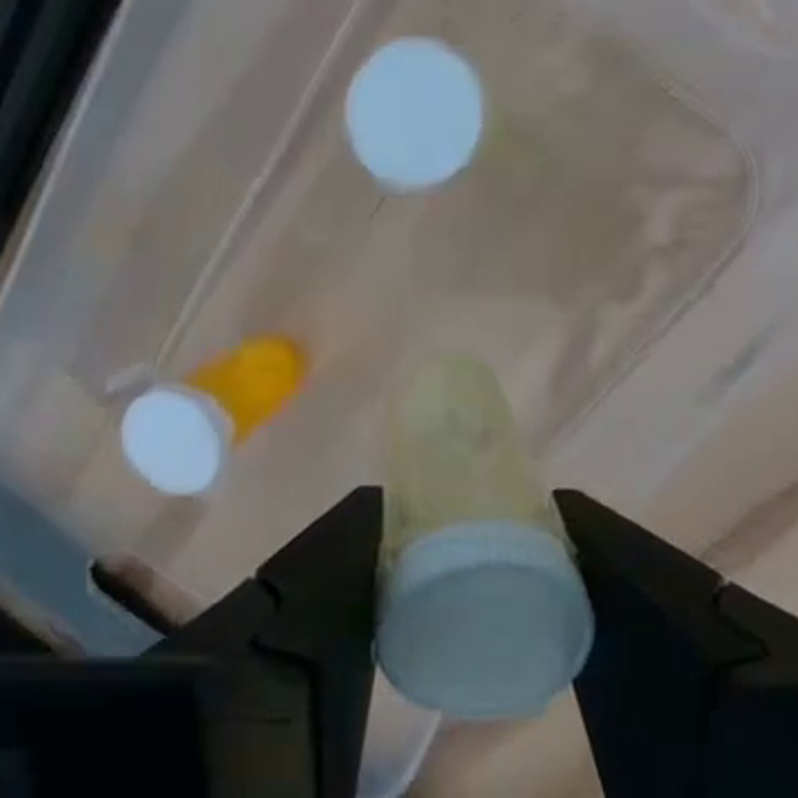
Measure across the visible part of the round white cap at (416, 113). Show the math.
True size ≈ 2.6 cm
Opposite edges: (346, 113), (484, 113)
Apparent size = 484 − 346 = 138 px
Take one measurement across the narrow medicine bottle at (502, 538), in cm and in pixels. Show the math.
True size ≈ 2.2 cm
Opposite edges: (384, 538), (568, 538)
Apparent size = 568 − 384 = 184 px
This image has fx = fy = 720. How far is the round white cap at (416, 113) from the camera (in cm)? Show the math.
Distance = focal length × true size ÷ apparent size = 720 × 2.6 ÷ 138 = 13.6 cm
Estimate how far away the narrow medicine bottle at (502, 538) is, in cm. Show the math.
Distance = focal length × true size ÷ apparent size = 720 × 2.2 ÷ 184 = 8.6 cm
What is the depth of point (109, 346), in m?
0.241
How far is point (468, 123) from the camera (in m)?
0.132
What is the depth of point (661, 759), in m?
0.070
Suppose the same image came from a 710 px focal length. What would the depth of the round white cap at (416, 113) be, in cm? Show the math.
Distance = focal length × true size ÷ apparent size = 710 × 2.6 ÷ 138 = 13.4 cm
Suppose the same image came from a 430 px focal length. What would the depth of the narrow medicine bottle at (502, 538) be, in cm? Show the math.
Distance = focal length × true size ÷ apparent size = 430 × 2.2 ÷ 184 = 5.1 cm
